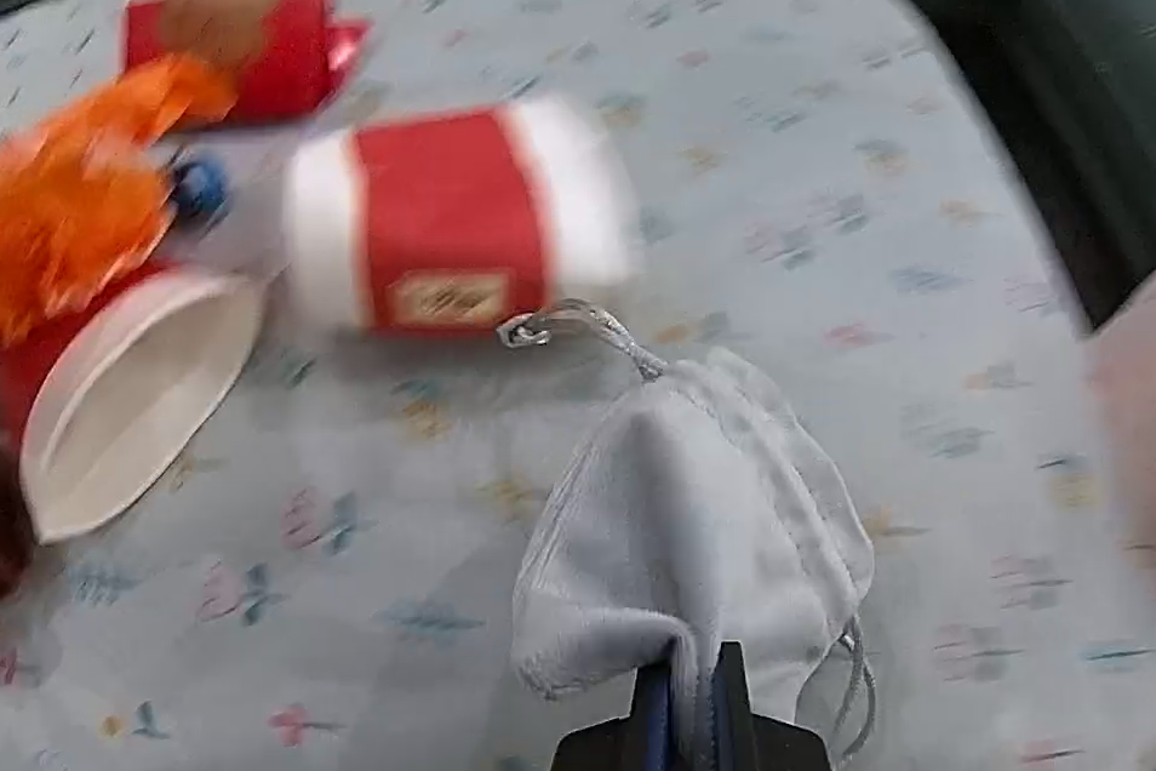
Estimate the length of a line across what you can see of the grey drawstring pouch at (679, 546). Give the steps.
Actual span ≈ 6.8 cm
Edges: (550, 494), (858, 618)
Span in the image = √((858 − 550)² + (618 − 494)²) = 332 px
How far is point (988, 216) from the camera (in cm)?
25.8
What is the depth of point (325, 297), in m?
0.167
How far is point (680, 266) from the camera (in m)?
0.222
